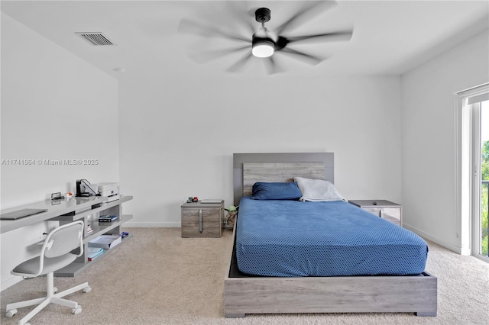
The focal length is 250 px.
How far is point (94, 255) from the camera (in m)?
2.979
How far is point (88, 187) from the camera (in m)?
3.223
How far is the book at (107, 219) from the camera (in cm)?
336.7
